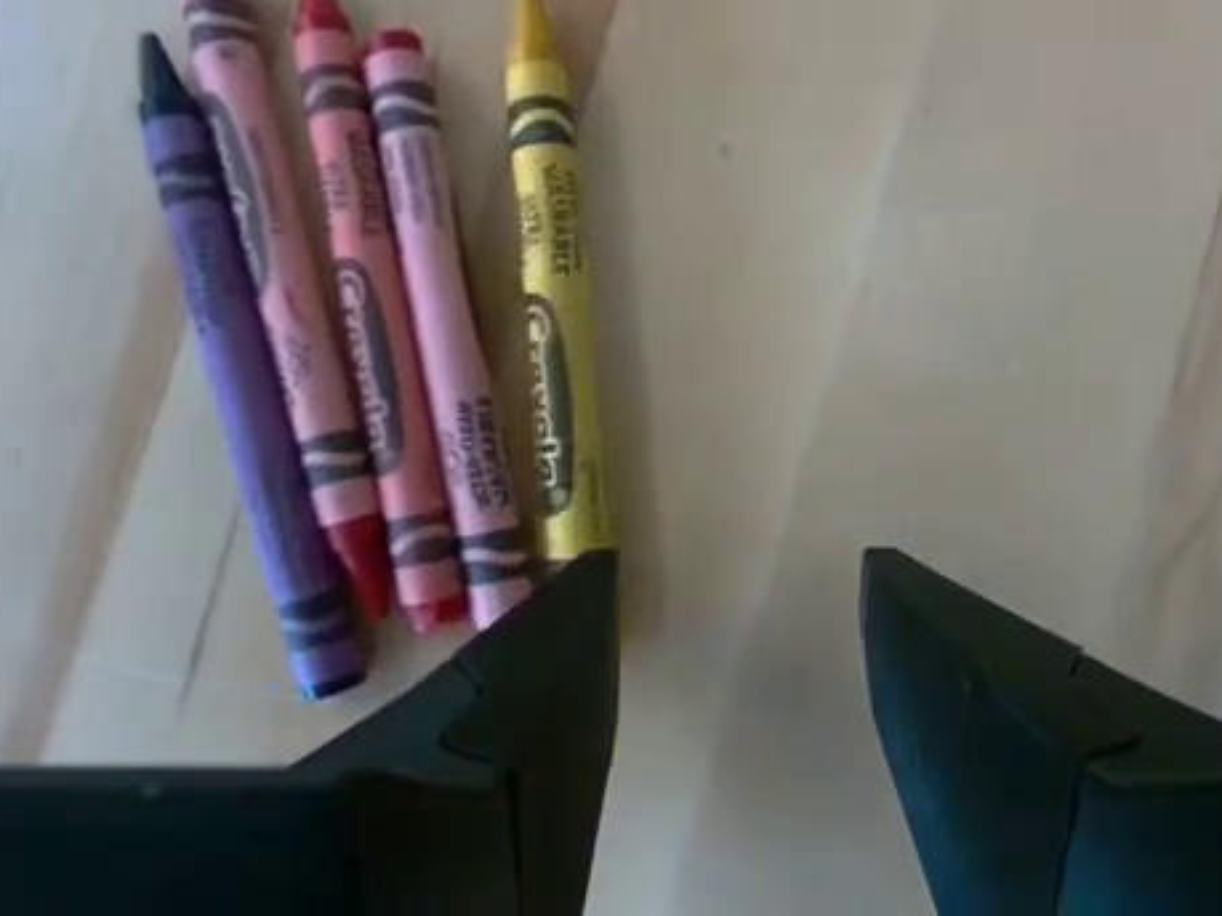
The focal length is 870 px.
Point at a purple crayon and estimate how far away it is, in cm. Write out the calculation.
Location: (299, 560)
Endpoints: (142, 39), (338, 692)
Apparent size = √((338 - 142)² + (692 - 39)²) = 682 px
Real size ≈ 9.0 cm
Depth = focal length × real size / apparent size = 870 × 9.0 / 682 = 11.5 cm
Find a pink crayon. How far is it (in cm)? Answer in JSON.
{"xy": [400, 78], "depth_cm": 11.2}
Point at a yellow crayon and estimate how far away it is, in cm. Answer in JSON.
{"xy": [571, 485], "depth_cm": 11.2}
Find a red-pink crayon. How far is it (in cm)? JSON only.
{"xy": [222, 19], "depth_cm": 11.3}
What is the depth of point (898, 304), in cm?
11.7
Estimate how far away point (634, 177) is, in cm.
11.7
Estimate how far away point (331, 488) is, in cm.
11.0
